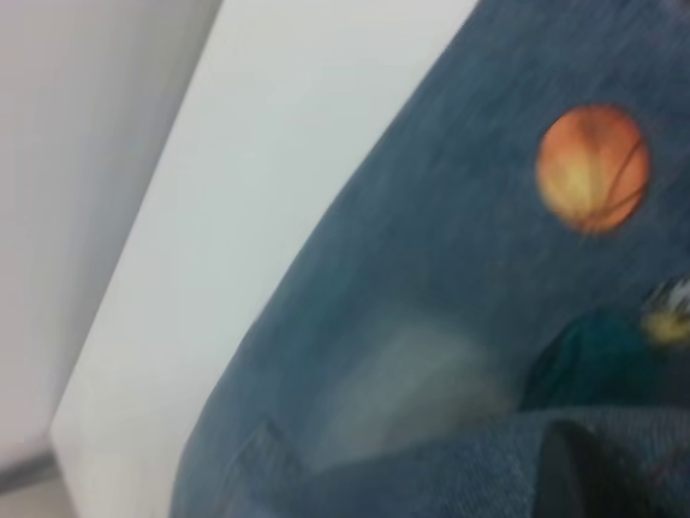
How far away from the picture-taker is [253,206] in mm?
361

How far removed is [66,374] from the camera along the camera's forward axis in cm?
73.1

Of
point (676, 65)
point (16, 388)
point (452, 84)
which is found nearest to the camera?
point (676, 65)

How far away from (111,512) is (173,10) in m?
0.552

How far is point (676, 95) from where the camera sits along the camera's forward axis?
180 millimetres

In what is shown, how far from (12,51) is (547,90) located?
0.268 meters

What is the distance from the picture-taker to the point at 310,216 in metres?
0.324

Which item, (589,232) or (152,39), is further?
(152,39)

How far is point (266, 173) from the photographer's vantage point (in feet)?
1.126

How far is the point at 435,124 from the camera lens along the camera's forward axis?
24.8cm

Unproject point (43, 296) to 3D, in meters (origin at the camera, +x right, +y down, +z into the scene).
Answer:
(-0.233, 0.029, 0.562)

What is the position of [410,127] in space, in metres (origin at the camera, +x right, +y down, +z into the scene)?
(0.023, -0.046, 0.259)

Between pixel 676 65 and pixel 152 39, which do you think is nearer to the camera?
pixel 676 65

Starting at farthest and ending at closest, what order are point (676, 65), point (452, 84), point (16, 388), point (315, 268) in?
point (16, 388), point (315, 268), point (452, 84), point (676, 65)

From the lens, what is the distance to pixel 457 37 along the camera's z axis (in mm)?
231

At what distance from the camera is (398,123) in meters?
0.263

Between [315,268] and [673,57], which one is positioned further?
[315,268]

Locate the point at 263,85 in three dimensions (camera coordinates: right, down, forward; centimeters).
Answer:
(-3.6, -7.7, 32.9)

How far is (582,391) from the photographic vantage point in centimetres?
22.3

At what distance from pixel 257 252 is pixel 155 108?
12.9 centimetres

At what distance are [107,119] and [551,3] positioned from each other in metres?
0.295

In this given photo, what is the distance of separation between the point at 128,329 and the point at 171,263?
0.418 feet

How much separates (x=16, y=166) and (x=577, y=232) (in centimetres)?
33.3
